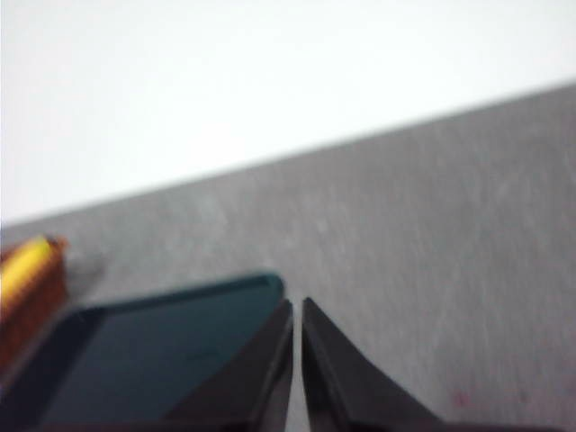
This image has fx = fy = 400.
Input: In gripper terms, how much left/right and up/down until the tool tip points at the black tray near (163, 352)? In cm, please.
Output: 12.2 to the left, 18.3 down
Input: The black tray near (163, 352): how far in front of the fingers, along the direction the hand points? In cm, please. Leave out the unit.
Output: 20.1
